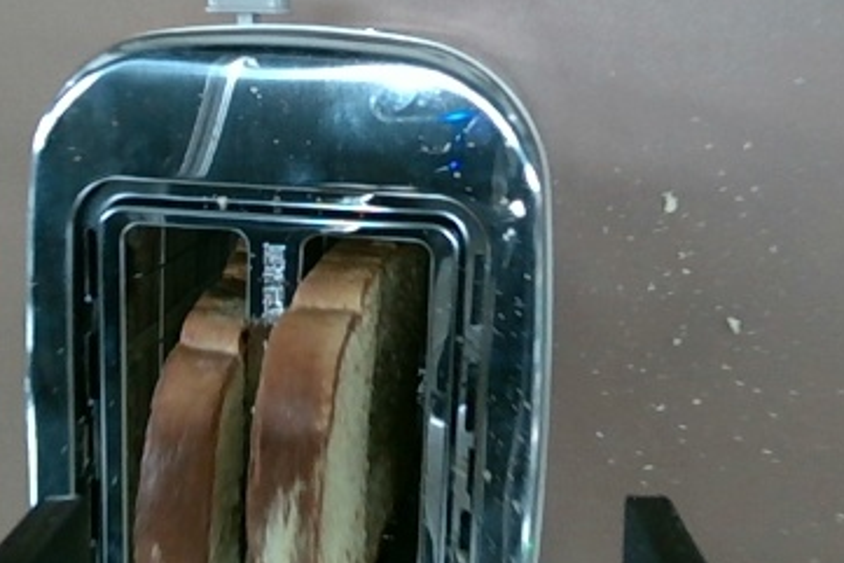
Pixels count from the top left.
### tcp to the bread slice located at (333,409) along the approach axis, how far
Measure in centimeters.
5.4 centimeters

